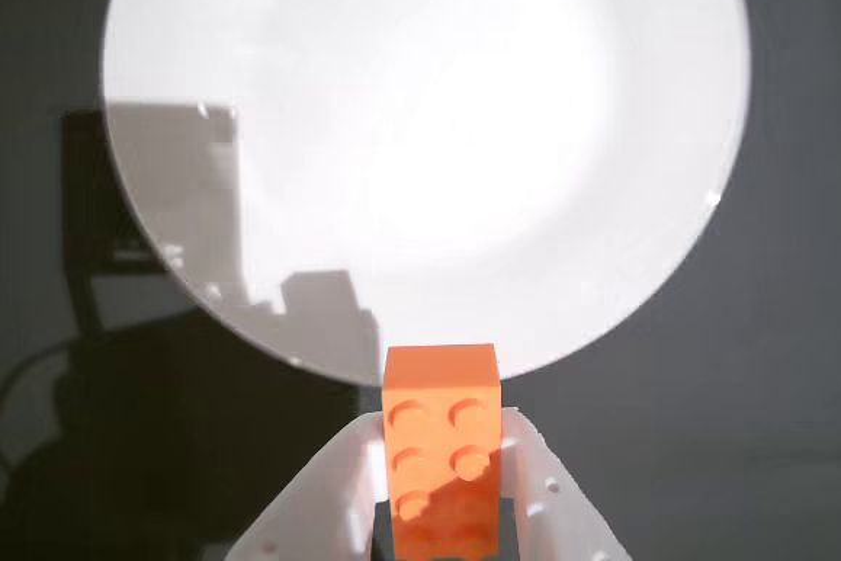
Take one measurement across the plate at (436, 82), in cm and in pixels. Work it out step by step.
True size ~ 17.4 cm
Edge pixels: (108, 124), (744, 124)
Size in the image = 744 - 108 = 636 px
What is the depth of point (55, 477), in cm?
15.9
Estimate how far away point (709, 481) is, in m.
0.152
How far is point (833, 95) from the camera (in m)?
0.155
